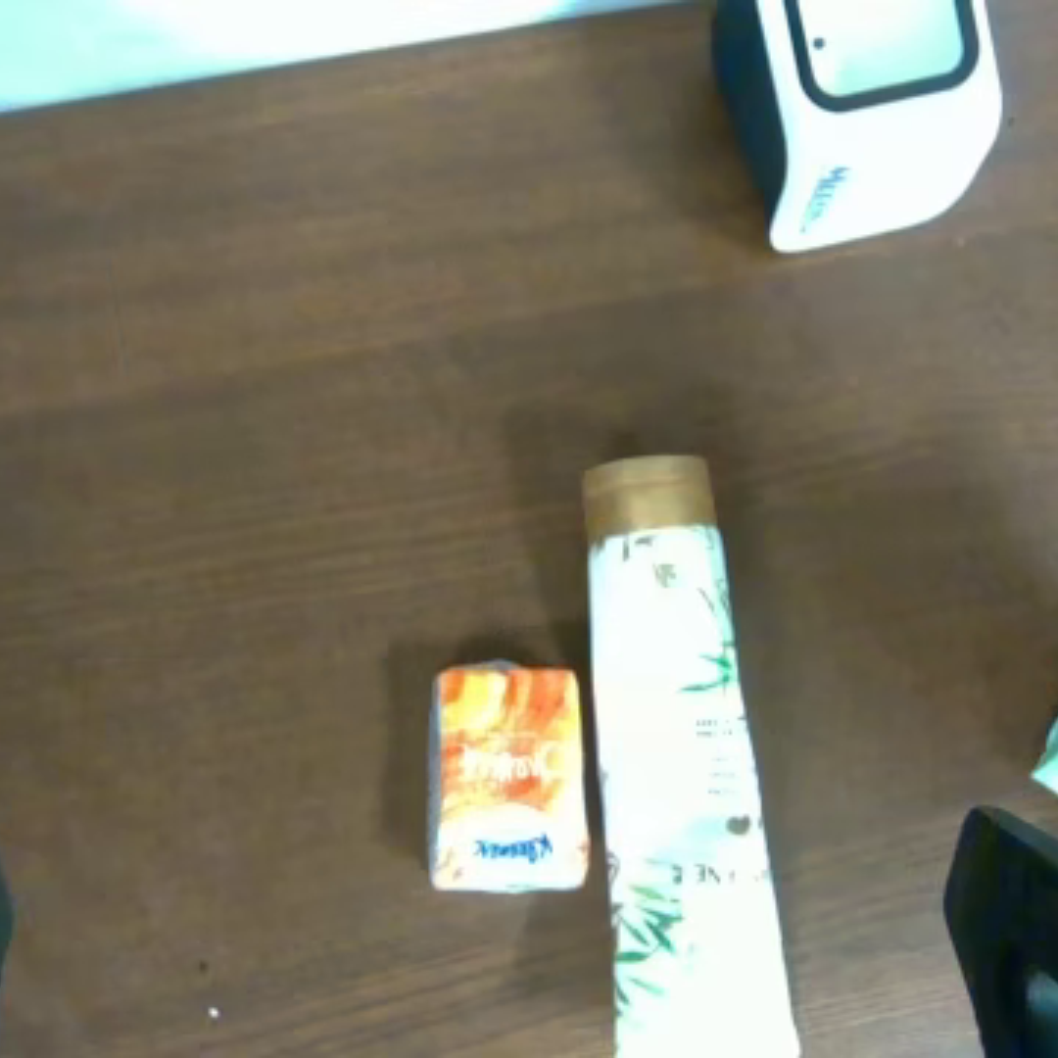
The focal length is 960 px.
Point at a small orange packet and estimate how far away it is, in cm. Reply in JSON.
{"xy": [512, 841], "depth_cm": 33.3}
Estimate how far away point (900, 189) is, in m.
0.392
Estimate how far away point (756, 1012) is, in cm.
31.1
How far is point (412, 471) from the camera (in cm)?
39.3
